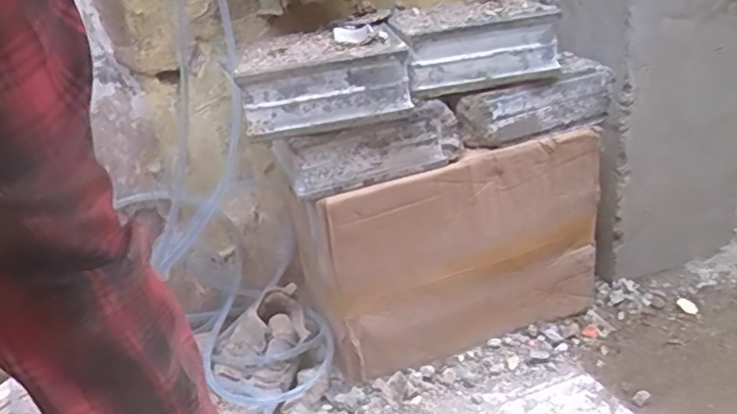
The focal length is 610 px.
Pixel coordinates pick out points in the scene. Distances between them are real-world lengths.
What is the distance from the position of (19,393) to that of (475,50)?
733 mm

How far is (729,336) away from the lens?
0.92 metres

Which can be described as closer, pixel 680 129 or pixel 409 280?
pixel 409 280

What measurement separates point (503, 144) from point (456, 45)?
0.464 feet

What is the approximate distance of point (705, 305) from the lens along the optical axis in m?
1.00

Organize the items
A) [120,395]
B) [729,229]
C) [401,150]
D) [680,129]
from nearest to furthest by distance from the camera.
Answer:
[120,395]
[401,150]
[680,129]
[729,229]

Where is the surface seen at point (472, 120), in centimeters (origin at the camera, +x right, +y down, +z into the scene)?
(13.2, -11.0, 78.0)

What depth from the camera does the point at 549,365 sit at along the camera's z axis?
2.880 ft

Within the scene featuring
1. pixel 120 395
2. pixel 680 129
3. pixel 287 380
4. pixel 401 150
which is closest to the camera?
pixel 120 395

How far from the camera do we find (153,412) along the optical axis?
31.3 centimetres

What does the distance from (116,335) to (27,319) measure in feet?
0.13

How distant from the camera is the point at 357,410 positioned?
2.673 ft

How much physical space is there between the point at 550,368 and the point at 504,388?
0.08 meters

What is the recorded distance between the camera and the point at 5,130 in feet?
0.76

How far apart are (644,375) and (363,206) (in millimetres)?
462

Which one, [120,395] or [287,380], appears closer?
[120,395]

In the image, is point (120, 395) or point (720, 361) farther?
point (720, 361)

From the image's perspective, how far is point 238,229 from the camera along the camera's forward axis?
3.078 feet

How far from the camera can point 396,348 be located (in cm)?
83.9

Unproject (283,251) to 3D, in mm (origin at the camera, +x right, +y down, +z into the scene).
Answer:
(-137, 72, 980)

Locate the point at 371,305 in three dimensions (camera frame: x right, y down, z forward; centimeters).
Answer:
(0.5, 12.9, 80.0)

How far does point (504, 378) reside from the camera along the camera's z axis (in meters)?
0.86

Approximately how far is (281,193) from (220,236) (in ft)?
0.39
